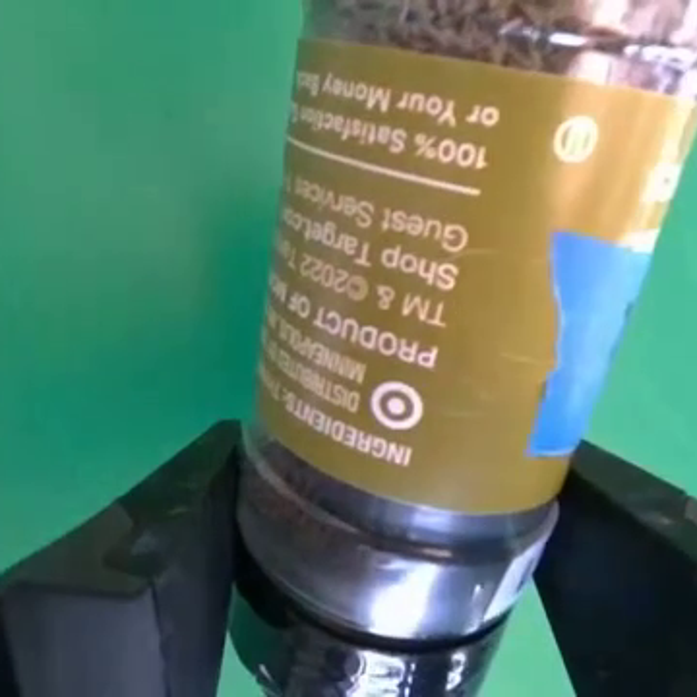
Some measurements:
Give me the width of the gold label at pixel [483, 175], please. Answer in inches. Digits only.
1.7
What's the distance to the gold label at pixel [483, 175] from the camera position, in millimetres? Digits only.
66
